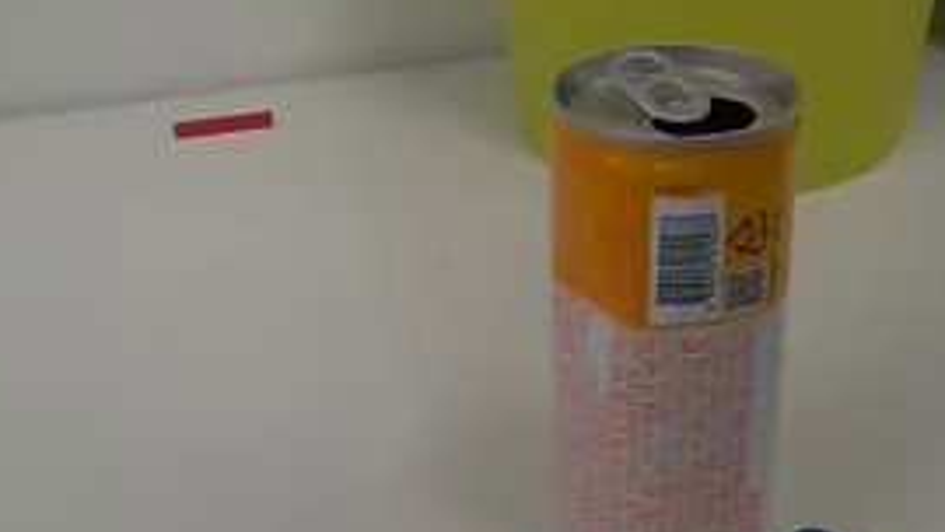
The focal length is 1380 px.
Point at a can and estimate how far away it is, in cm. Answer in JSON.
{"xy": [670, 327], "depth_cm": 29.5}
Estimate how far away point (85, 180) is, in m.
0.605
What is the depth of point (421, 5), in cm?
66.3
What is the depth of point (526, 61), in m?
0.557
